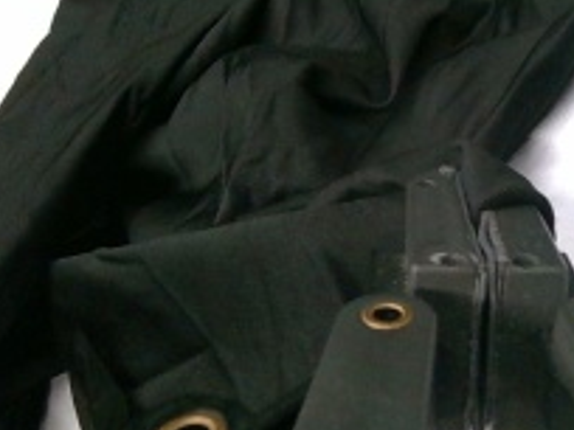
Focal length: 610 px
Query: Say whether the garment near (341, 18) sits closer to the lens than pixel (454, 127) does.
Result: No.
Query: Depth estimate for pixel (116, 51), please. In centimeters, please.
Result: 29.7 centimeters, roughly.
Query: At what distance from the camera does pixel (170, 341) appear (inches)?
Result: Maybe 6.3 inches.
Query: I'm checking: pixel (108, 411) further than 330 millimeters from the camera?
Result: No.
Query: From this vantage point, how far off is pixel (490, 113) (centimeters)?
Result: The depth is 12.9 centimeters.
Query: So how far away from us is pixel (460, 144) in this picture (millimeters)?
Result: Depth: 125 millimeters.
